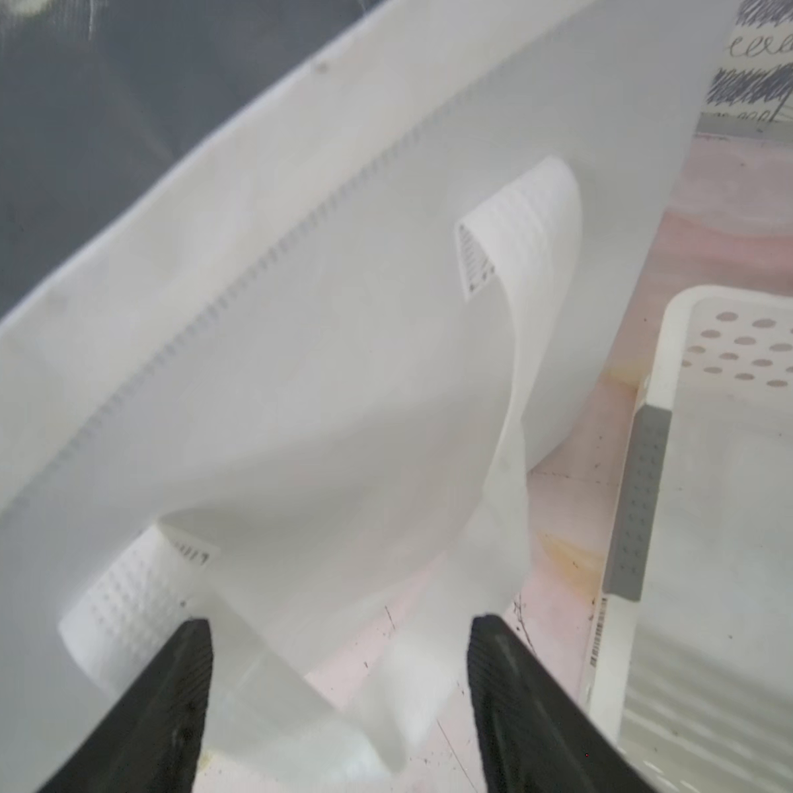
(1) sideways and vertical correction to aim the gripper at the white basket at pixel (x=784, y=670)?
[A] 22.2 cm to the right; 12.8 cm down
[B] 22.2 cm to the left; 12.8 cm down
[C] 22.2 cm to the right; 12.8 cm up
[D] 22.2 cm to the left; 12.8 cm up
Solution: [A]
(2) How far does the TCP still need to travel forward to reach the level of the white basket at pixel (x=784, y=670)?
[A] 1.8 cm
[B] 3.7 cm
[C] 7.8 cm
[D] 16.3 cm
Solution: [C]
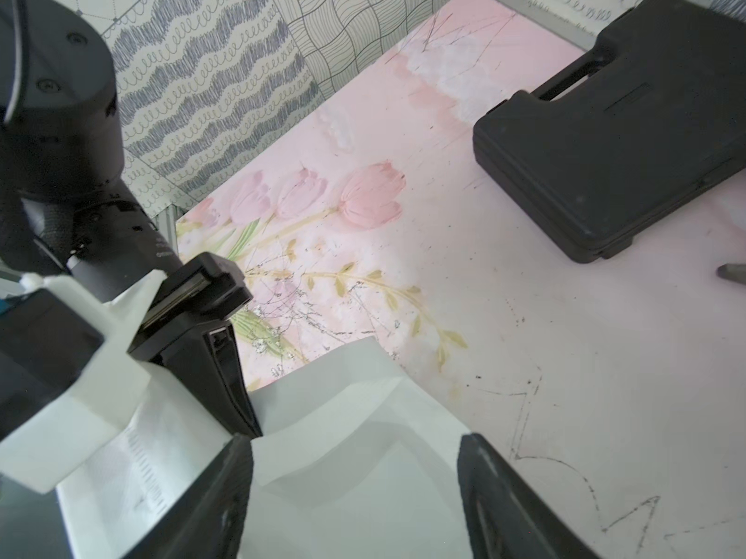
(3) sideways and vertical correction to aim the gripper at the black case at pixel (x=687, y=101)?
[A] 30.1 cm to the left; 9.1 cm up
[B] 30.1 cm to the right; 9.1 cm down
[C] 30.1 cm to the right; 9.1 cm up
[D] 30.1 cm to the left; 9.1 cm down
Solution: [C]
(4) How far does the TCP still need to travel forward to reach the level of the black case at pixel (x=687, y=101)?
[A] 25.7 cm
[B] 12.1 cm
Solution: [A]
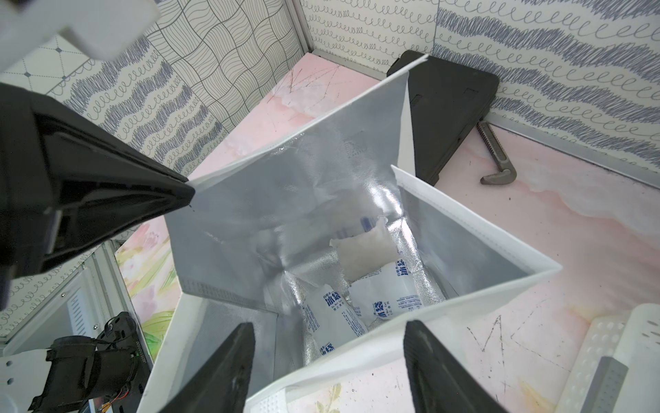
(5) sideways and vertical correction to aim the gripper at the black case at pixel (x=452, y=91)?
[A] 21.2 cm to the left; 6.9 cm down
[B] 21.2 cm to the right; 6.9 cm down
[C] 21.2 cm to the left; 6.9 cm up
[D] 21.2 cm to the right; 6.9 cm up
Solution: [D]
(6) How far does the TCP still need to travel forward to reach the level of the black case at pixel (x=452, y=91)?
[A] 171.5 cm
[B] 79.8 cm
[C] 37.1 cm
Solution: [C]
